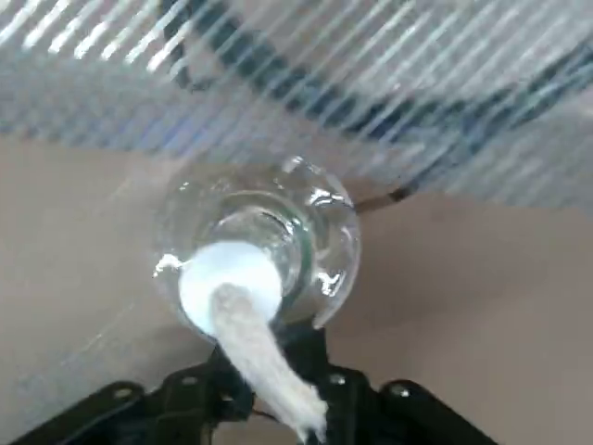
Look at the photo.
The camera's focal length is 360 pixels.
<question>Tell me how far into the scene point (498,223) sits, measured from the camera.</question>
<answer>18.2cm</answer>
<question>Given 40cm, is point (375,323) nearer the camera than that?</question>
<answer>yes</answer>
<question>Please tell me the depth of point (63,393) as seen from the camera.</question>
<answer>18.1cm</answer>
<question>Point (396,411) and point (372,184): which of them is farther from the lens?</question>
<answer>point (372,184)</answer>
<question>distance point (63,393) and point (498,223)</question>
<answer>23.8cm</answer>
